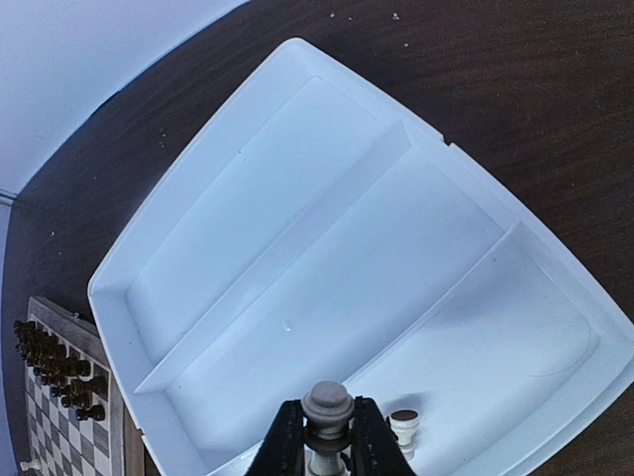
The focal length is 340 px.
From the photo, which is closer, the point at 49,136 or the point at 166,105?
the point at 166,105

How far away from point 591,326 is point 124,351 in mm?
315

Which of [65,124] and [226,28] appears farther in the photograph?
[65,124]

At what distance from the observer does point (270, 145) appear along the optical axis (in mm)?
237

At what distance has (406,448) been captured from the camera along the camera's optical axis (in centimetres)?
14.8

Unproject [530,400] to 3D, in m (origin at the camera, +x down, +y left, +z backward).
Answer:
(0.084, -0.106, -0.134)

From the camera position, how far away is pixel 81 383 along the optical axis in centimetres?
21.6

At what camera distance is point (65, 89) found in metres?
0.384

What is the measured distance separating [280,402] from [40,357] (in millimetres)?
271

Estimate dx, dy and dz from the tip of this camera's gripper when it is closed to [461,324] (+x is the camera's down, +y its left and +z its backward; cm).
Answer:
(-0.8, -7.1, -6.8)

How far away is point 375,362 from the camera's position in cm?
17.3

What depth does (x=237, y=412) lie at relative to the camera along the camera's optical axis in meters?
0.201

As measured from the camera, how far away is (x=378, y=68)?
0.220 metres

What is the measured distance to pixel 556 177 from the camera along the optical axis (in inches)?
6.15

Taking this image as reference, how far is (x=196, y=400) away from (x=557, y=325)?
239mm

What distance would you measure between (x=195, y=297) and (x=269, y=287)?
67 millimetres

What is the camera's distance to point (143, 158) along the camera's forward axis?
315 mm

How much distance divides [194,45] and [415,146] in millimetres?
304

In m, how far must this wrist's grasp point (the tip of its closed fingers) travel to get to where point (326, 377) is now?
0.095

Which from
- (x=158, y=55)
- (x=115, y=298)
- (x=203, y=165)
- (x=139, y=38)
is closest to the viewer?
(x=203, y=165)

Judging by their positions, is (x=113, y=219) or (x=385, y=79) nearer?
(x=385, y=79)

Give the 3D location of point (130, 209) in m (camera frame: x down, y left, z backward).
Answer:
(-0.026, 0.195, -0.304)

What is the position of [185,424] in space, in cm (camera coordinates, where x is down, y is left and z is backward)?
(14.6, 10.5, -21.6)

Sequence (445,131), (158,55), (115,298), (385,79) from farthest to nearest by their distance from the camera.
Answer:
(158,55) → (115,298) → (385,79) → (445,131)

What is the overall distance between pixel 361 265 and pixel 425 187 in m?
0.057

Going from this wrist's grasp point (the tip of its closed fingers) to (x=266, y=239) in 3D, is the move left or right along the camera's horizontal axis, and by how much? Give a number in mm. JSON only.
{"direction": "left", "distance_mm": 38}

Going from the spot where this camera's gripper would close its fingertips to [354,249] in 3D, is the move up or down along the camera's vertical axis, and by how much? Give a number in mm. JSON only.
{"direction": "up", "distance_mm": 46}
